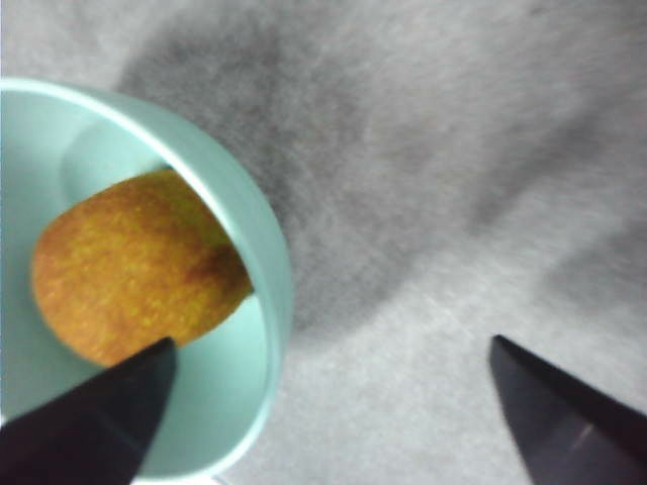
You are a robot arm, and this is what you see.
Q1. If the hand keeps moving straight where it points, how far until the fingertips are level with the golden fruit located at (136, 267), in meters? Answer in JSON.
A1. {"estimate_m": 0.010}

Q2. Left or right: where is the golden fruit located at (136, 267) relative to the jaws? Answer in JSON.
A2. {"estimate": "left"}

